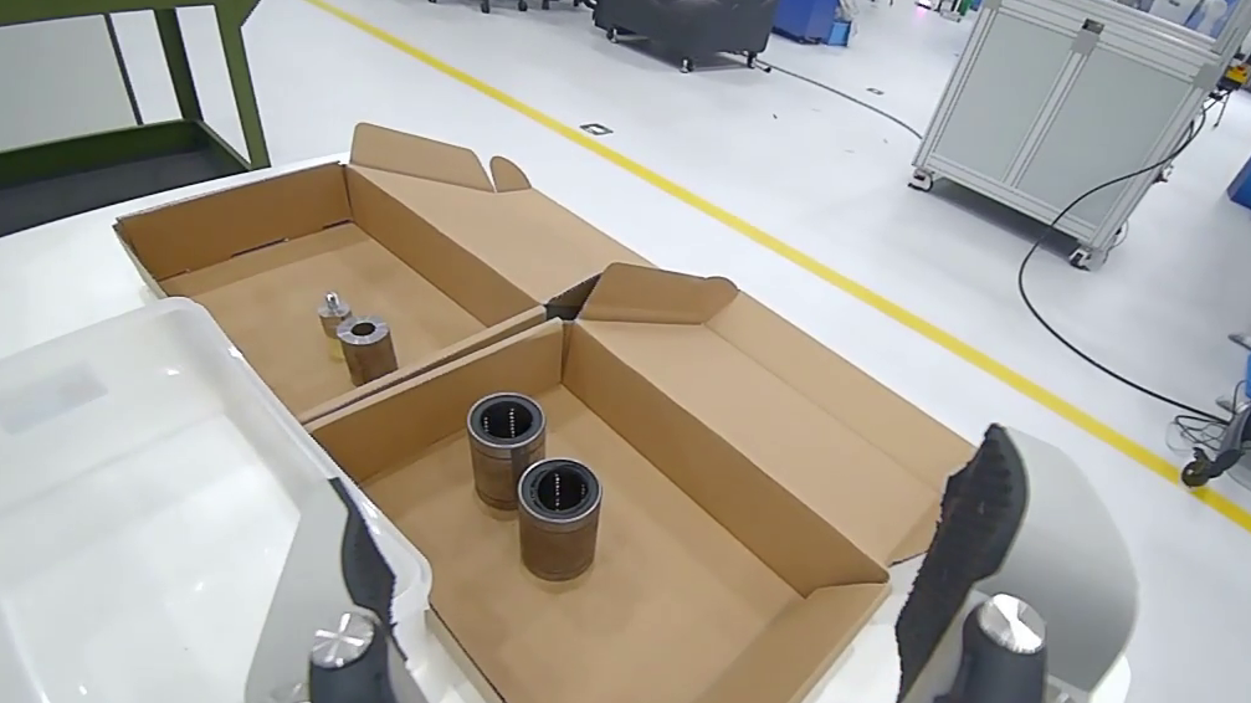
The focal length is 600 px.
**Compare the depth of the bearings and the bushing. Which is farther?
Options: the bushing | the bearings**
the bushing

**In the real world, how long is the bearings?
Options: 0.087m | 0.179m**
0.087m

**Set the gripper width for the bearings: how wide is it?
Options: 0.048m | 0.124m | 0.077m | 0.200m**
0.048m

